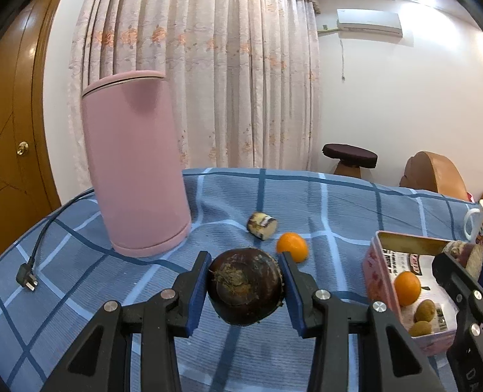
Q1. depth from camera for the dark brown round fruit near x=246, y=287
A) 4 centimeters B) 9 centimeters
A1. B

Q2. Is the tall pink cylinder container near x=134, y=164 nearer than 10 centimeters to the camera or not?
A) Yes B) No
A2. B

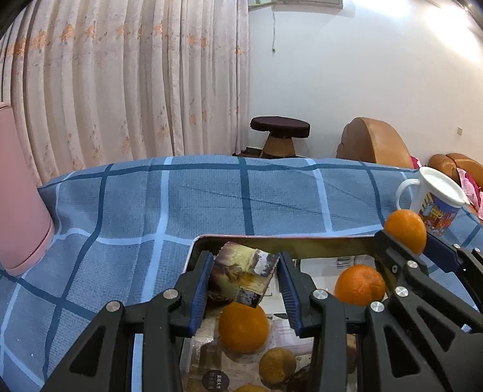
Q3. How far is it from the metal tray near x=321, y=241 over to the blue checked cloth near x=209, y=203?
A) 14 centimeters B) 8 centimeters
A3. A

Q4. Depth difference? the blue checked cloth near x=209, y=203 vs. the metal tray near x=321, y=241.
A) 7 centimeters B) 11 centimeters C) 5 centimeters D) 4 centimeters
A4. A

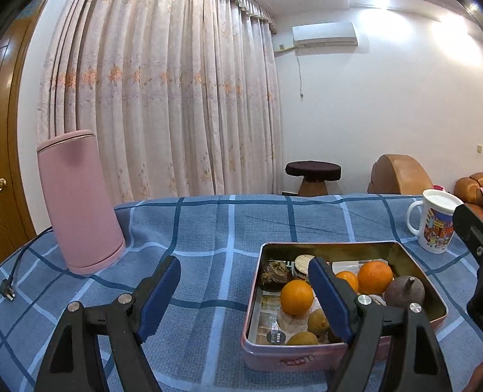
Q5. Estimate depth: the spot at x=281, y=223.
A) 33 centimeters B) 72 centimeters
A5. A

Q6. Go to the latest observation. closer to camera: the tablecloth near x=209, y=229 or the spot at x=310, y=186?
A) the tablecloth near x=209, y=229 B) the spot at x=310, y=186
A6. A

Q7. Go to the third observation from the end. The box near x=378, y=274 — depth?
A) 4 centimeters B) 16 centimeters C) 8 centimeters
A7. B

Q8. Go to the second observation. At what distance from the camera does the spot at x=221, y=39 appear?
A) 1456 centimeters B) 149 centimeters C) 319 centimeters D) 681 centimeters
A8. B

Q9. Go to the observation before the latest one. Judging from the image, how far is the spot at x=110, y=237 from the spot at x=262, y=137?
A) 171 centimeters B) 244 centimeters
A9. B

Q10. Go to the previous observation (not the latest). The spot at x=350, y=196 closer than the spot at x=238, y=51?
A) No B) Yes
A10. B

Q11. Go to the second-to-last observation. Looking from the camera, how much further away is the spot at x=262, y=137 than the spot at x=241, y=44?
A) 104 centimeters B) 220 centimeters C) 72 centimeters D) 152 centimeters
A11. C

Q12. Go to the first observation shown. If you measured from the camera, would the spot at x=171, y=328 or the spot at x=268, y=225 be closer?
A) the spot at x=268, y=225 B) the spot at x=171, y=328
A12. B

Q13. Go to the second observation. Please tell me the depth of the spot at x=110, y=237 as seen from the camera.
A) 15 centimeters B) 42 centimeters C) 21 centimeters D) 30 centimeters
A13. C

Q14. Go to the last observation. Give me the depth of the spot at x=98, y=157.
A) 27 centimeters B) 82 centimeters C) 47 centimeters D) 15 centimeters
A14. A

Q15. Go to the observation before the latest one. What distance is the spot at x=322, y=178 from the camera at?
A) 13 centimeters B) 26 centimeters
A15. B

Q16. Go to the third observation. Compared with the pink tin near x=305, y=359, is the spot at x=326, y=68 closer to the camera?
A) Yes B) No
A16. B

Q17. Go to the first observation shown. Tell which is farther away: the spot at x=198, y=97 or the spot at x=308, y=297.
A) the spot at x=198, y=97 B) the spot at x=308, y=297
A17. A

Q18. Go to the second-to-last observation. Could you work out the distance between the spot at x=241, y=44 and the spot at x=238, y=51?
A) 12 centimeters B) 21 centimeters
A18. A

